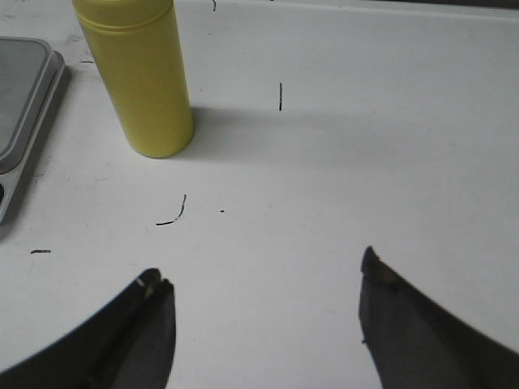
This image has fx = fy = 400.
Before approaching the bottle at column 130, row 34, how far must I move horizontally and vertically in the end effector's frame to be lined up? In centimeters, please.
8.3 cm left; 7.1 cm up
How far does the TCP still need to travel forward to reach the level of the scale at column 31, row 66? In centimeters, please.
28.7 cm
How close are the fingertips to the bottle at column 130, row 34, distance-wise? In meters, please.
0.201 m
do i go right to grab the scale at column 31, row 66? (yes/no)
No
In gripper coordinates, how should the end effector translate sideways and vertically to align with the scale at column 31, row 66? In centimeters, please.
21.4 cm left; 4.3 cm up
